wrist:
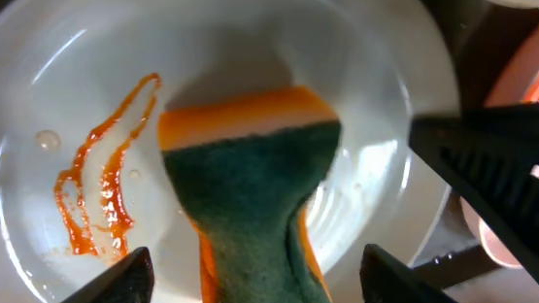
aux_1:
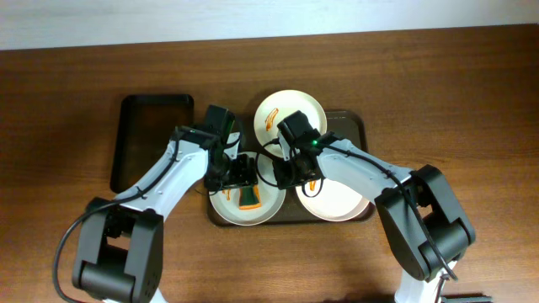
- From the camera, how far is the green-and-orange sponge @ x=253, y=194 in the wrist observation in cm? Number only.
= 9.4
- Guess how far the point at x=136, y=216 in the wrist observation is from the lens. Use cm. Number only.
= 11.8
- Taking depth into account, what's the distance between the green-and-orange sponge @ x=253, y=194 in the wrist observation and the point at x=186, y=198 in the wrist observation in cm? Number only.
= 2.0
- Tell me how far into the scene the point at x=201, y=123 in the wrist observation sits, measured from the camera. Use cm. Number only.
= 9.9
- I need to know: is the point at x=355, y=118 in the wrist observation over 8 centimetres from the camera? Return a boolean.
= true
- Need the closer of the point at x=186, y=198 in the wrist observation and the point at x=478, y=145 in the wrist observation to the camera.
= point at x=186, y=198 in the wrist observation
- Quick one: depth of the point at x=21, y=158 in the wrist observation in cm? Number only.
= 9.7
